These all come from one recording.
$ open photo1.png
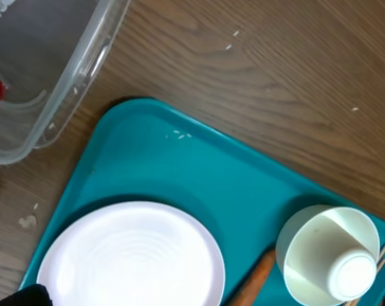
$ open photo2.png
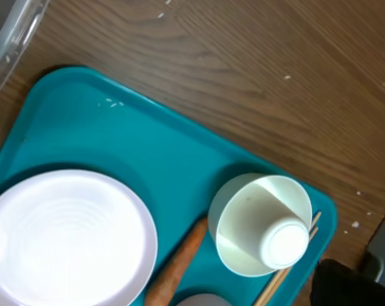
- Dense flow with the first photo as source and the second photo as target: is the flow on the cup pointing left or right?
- left
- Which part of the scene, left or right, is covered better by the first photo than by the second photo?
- left
